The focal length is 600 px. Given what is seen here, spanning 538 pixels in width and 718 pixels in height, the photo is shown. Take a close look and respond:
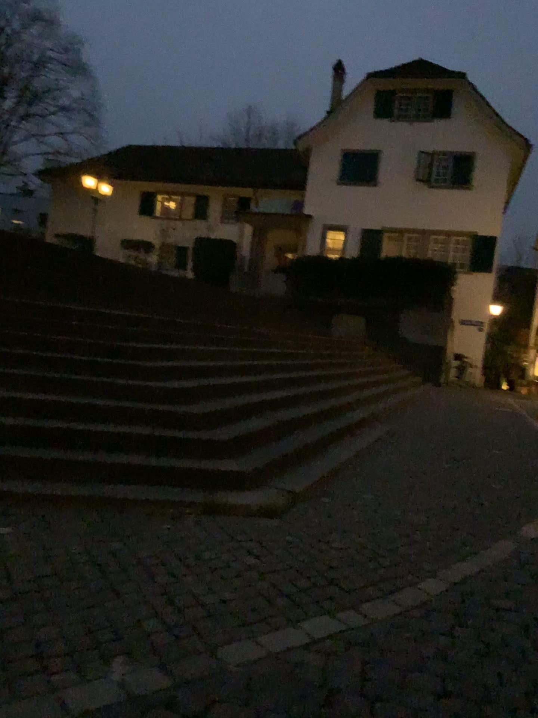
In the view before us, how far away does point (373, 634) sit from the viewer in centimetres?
272

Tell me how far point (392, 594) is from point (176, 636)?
1230mm

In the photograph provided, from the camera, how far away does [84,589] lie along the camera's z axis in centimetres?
280

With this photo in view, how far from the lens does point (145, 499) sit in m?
3.99

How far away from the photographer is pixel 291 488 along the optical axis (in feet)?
14.8

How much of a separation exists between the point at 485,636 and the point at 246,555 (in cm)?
129

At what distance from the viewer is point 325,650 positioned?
2533 mm

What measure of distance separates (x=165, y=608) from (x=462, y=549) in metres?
2.10

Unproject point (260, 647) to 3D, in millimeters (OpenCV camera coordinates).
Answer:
(-31, 1239, 2500)

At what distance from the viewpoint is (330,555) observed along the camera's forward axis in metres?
3.55

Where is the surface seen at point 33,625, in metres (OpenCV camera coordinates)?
(-0.96, 1.13, 2.45)

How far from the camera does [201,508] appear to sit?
158 inches

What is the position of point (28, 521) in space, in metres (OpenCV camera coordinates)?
(-1.41, 1.00, 3.50)

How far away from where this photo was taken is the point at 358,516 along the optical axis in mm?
4293

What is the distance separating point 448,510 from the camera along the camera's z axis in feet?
15.2
